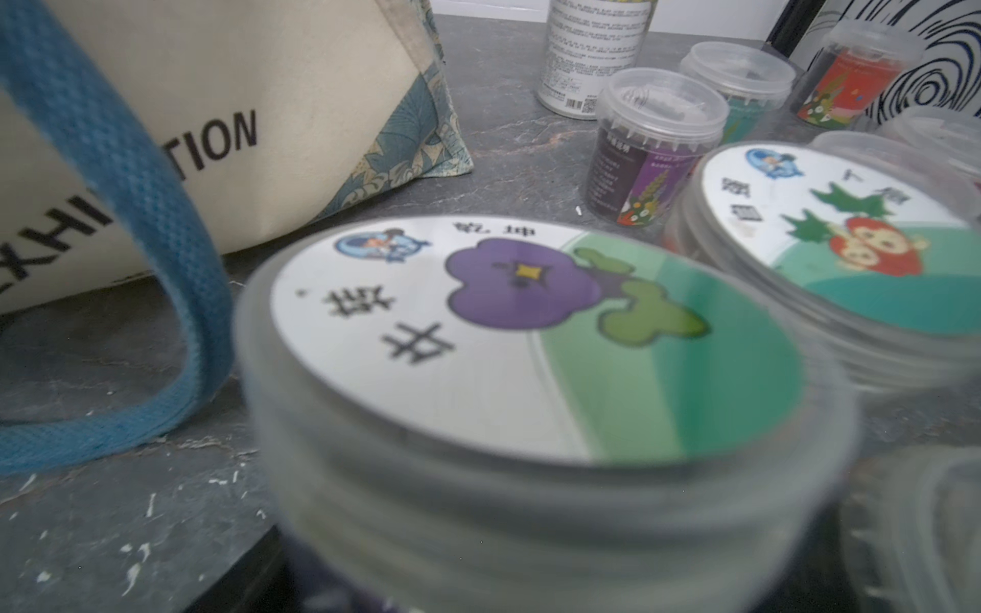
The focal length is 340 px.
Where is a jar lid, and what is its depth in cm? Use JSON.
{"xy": [652, 100], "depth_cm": 19.8}
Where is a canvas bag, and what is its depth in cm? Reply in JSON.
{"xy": [287, 98], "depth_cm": 13.6}
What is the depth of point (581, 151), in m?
0.28
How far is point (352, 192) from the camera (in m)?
0.19
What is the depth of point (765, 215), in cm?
9.5
